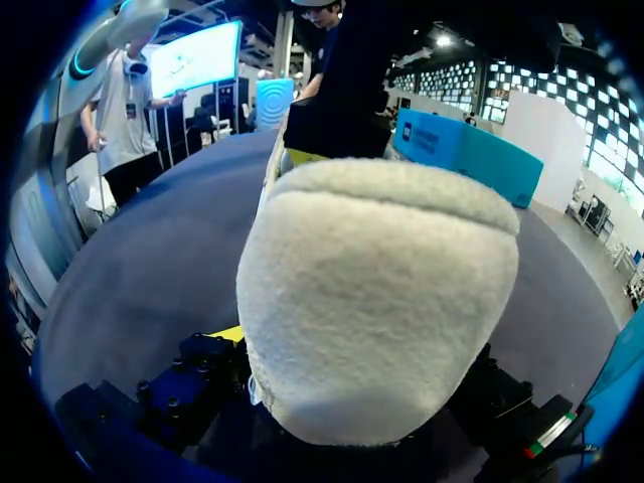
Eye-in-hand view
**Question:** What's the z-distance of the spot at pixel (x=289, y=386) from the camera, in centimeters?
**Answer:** Around 4.7 centimeters.

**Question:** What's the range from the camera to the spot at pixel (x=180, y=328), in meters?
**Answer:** 0.114 meters from the camera.

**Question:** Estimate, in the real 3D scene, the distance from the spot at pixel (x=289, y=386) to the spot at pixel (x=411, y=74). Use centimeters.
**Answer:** The distance is about 721.4 centimeters.

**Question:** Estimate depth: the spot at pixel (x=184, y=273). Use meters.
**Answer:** 0.154 meters from the camera.

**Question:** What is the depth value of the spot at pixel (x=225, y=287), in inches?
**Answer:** The spot at pixel (x=225, y=287) sits about 5.9 inches away.

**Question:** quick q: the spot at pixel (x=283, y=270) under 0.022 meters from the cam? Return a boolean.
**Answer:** False

